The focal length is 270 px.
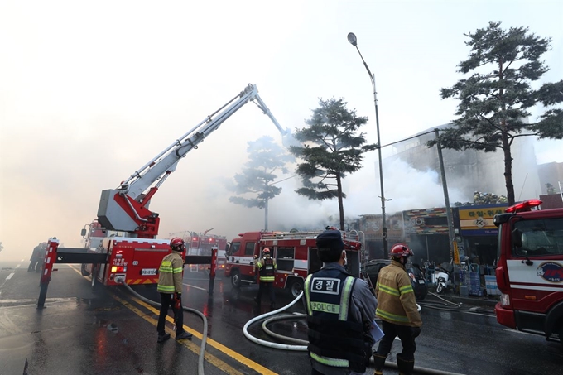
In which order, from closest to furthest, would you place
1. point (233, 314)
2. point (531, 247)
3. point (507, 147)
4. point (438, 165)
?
1. point (531, 247)
2. point (233, 314)
3. point (507, 147)
4. point (438, 165)

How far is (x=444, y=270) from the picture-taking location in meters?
13.1

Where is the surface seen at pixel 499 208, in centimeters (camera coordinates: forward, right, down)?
(1537, 1232, 117)

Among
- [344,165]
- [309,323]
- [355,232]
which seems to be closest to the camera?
[309,323]

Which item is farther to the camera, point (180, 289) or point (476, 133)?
point (476, 133)

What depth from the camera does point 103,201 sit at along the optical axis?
26.5ft

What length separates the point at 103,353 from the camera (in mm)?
4180

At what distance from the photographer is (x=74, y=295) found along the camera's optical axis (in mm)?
8555

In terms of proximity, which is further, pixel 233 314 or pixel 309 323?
pixel 233 314

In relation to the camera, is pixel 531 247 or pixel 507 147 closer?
pixel 531 247

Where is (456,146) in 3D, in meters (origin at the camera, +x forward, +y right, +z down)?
(13.52, 8.70, -2.02)

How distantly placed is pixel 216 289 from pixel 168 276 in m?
6.93

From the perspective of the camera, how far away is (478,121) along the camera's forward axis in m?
12.1

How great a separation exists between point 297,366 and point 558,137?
13.3 meters

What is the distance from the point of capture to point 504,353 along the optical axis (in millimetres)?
4680

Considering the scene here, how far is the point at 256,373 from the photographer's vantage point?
358cm

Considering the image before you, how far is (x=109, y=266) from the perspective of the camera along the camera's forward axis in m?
7.08

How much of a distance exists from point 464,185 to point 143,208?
3603 centimetres

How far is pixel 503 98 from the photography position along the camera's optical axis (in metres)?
11.5

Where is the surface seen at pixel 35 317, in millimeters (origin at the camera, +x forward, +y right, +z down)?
(5895, -5337, 2816)

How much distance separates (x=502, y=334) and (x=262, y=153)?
22.8m

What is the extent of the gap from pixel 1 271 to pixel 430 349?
23694 mm

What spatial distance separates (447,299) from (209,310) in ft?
30.7
